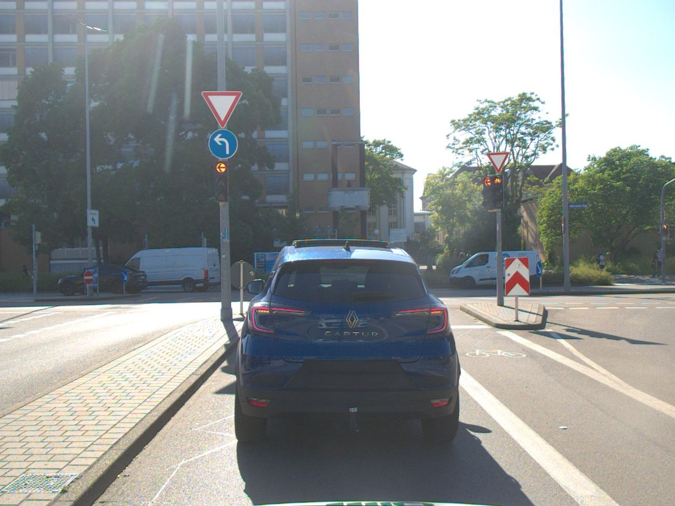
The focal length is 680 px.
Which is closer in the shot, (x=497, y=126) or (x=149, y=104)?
(x=149, y=104)

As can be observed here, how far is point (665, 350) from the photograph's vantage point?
10.6 meters

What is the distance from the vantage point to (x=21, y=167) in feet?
168

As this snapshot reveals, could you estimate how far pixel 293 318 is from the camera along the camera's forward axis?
5.02 m

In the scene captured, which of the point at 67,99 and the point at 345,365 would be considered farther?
the point at 67,99

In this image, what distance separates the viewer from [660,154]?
149ft

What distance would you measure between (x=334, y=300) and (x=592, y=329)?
979cm

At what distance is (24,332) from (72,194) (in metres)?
36.9

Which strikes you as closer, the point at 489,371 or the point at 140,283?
the point at 489,371

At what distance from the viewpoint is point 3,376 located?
861 cm

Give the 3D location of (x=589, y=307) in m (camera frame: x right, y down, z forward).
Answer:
(6.40, 1.32, 17.24)

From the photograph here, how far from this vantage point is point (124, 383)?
23.9ft

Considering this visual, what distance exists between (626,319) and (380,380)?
11628 mm

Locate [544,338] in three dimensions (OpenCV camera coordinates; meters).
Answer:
(3.62, 1.43, 11.86)

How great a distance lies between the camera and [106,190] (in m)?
48.6

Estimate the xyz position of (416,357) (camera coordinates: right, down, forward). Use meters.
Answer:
(0.58, 0.73, 5.00)

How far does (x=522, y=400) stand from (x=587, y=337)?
18.1 feet

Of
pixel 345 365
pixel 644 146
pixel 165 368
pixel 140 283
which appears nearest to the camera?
pixel 345 365

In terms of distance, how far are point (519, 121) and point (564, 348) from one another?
60967 millimetres

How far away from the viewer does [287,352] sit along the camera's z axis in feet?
16.3

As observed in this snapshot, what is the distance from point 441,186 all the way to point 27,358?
7103 cm

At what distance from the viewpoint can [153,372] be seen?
798 cm

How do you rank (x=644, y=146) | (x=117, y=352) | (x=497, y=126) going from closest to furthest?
(x=117, y=352) → (x=644, y=146) → (x=497, y=126)
